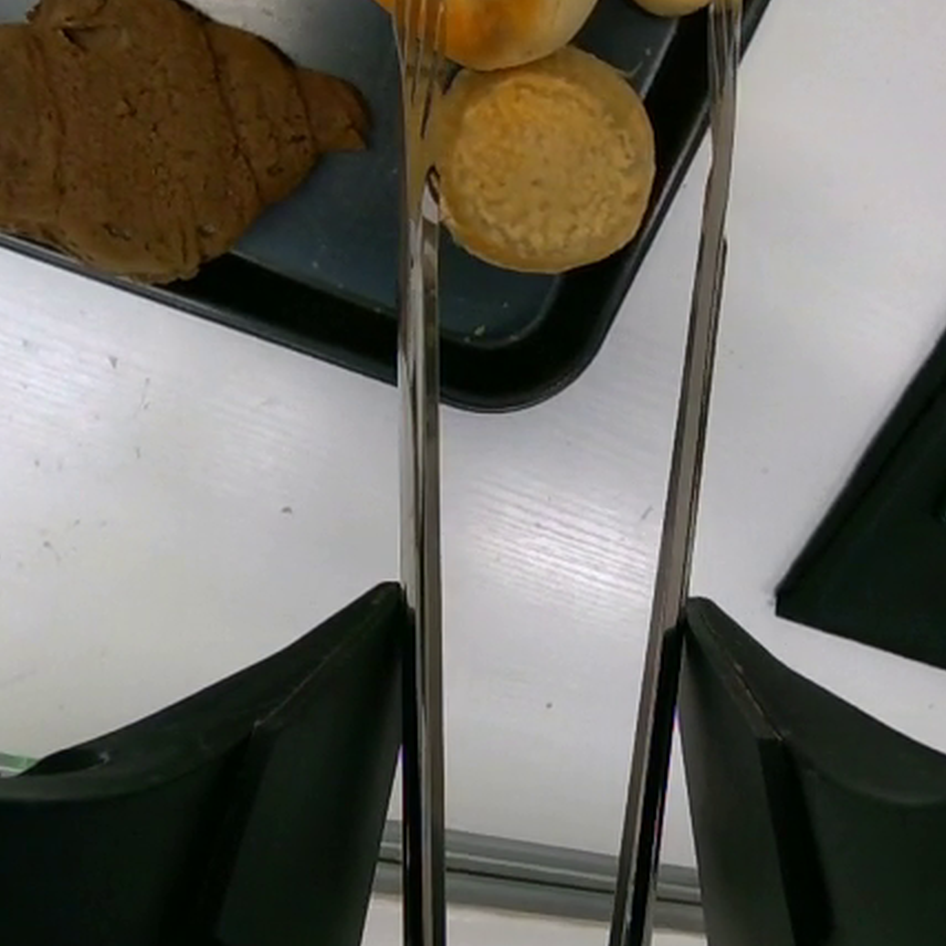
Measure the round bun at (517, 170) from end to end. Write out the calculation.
Real size: about 6.2 cm
Edges: (441, 188), (652, 139)
Apparent size = sqrt((652 - 441)^2 + (188 - 139)^2) = 217 px
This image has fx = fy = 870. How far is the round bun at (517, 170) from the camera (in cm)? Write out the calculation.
Depth = focal length * real size / apparent size = 870 * 6.2 / 217 = 24.9 cm
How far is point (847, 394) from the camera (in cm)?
34.8
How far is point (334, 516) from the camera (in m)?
0.322
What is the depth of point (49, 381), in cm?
27.6
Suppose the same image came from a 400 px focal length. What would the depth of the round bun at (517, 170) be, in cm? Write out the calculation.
Depth = focal length * real size / apparent size = 400 * 6.2 / 217 = 11.4 cm
